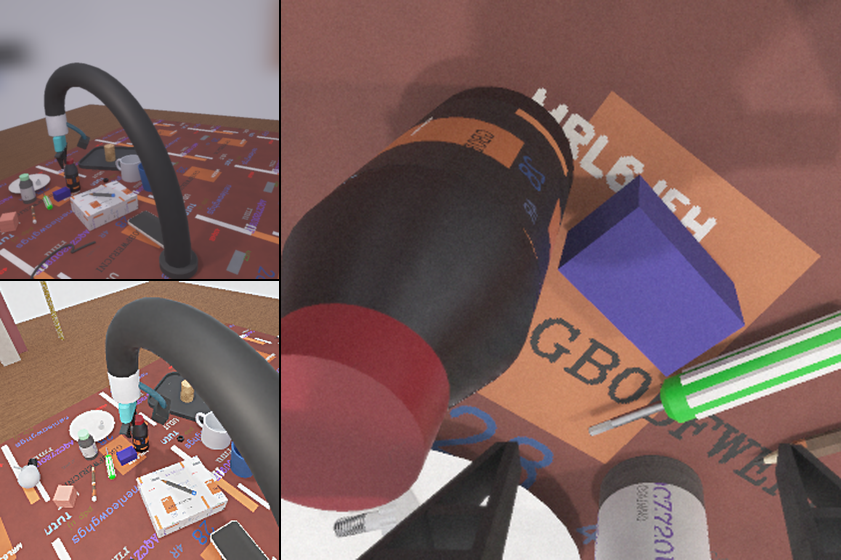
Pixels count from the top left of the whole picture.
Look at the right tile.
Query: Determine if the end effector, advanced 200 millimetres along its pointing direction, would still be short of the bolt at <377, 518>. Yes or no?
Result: No.
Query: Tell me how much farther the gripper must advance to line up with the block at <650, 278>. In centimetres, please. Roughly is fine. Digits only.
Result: 9
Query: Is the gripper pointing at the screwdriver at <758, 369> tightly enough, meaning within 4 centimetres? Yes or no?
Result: No.
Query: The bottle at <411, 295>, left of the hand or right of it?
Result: left
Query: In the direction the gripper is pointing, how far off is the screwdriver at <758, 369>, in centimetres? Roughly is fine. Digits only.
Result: 10
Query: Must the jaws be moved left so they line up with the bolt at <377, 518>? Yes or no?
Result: Yes.
